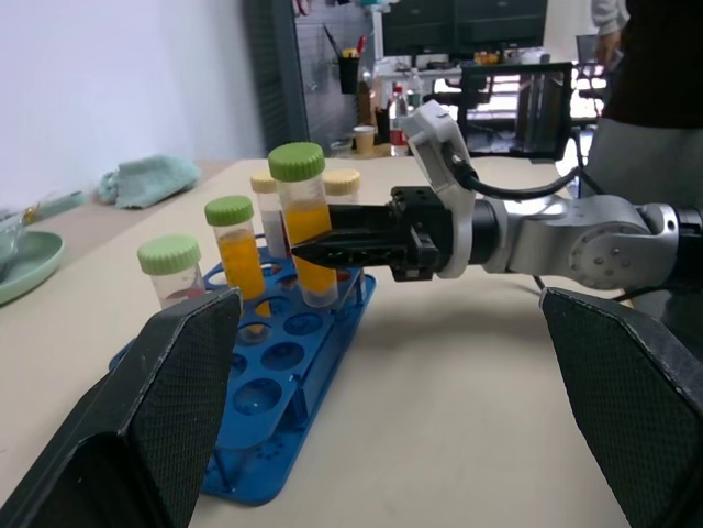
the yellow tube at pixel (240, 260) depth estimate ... 32.7 cm.
